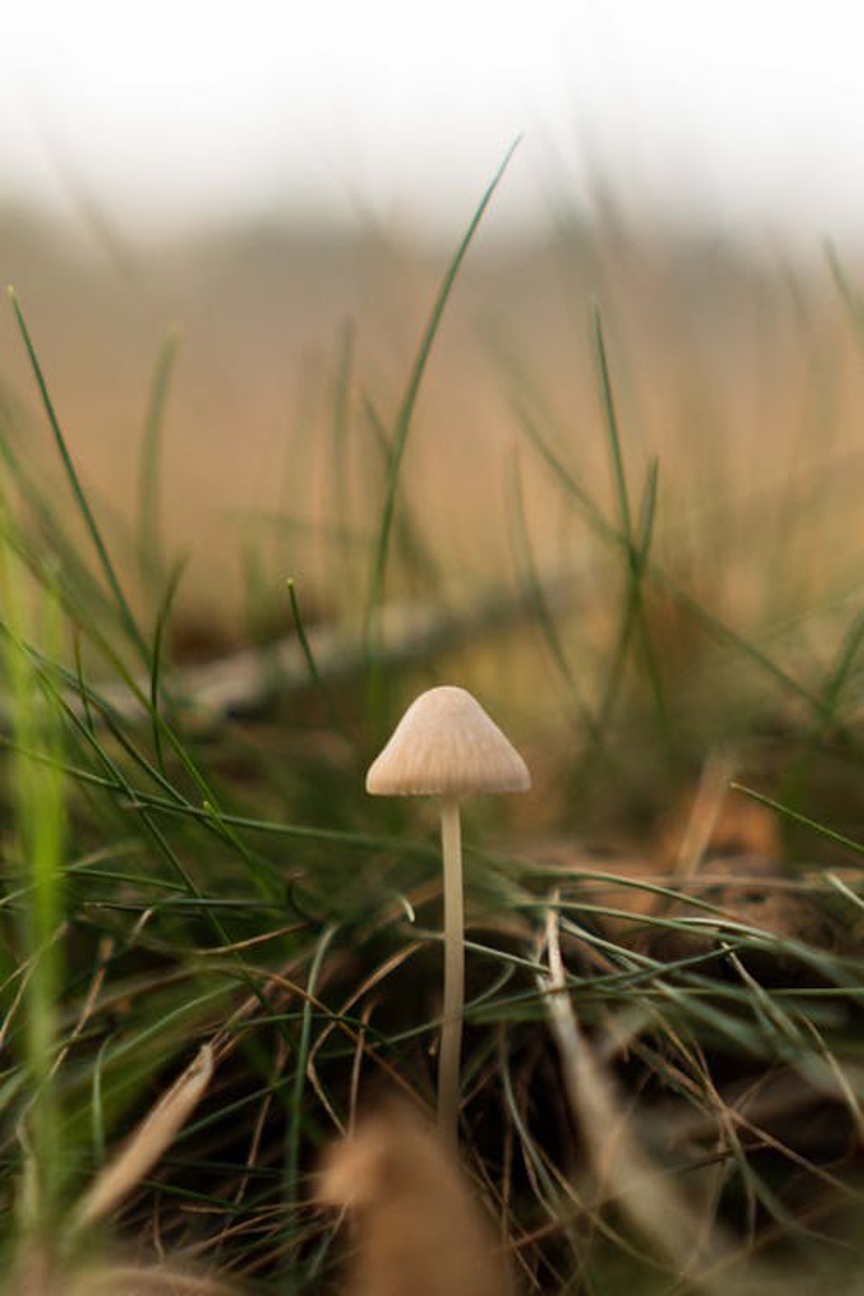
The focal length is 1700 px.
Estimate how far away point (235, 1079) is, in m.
0.181
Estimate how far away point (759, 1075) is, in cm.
17.6
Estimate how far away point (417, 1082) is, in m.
0.179
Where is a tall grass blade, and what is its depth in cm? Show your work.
Pixel: (410, 410)
Opposite edges: (368, 654), (514, 146)
Size in the image = √((514 − 368)² + (654 − 146)²) = 529 px
Actual size ≈ 6.4 cm
Distance from the camera = focal length × actual size ÷ size in the image = 1700 × 6.4 ÷ 529 = 20.6 cm
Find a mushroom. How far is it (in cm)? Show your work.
Pixel: (450, 775)
Opposite edges: (446, 685), (453, 1141)
Size in the image = √((453 − 446)² + (1141 − 685)²) = 456 px
Actual size ≈ 4.6 cm
Distance from the camera = focal length × actual size ÷ size in the image = 1700 × 4.6 ÷ 456 = 17.1 cm
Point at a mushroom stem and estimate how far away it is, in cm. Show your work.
Pixel: (451, 973)
Opposite edges: (451, 797), (451, 1143)
Size in the image = 1143 − 797 = 346 px
Actual size ≈ 3.5 cm
Distance from the camera = focal length × actual size ÷ size in the image = 1700 × 3.5 ÷ 346 = 17.2 cm
